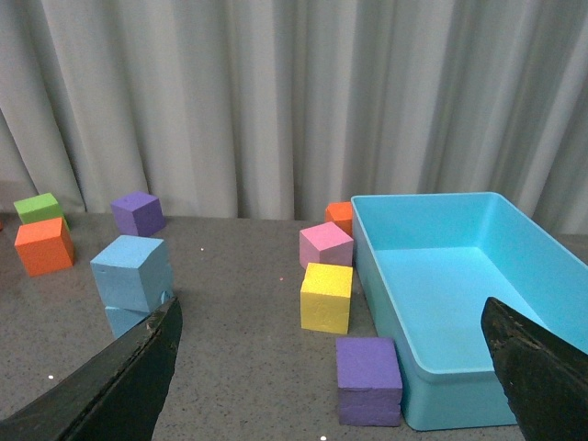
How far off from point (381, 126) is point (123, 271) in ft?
1.677

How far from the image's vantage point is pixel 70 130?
2.177ft

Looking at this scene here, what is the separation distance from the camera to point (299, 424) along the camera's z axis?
36.1 cm

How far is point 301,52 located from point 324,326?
0.441 metres

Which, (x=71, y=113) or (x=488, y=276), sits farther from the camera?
(x=71, y=113)

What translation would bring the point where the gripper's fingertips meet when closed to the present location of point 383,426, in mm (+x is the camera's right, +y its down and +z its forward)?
(80, 176, 257)

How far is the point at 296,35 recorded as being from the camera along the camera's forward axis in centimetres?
58.8

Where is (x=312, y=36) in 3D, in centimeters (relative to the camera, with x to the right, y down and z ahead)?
(3.0, -30.8, 59.3)

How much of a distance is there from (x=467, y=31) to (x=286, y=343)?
21.73 inches

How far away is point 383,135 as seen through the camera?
0.692 m

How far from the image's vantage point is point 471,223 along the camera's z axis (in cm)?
60.6

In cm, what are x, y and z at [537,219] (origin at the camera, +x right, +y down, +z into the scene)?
(48.1, -1.2, 71.7)

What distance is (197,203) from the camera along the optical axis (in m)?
0.720

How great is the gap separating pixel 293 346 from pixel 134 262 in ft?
0.687

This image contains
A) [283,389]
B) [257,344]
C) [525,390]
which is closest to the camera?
[525,390]

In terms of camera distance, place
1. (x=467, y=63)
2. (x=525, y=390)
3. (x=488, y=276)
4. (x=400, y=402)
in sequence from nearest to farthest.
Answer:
1. (x=525, y=390)
2. (x=400, y=402)
3. (x=488, y=276)
4. (x=467, y=63)

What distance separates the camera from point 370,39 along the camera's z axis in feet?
1.939

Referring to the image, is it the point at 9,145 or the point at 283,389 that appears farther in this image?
the point at 9,145

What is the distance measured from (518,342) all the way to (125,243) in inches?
17.13

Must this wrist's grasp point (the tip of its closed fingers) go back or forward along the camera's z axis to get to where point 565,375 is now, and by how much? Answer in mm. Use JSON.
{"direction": "back", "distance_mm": 30}

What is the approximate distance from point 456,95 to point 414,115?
0.091 metres

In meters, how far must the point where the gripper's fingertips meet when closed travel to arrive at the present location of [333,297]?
0.339

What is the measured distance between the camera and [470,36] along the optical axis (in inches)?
23.02

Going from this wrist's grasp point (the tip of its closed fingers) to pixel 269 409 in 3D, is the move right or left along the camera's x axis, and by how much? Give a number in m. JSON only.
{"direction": "left", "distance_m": 0.034}

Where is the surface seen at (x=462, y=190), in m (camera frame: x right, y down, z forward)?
(0.319, -0.066, 0.692)

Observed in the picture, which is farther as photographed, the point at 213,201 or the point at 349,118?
the point at 213,201

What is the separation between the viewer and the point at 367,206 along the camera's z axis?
0.581 metres
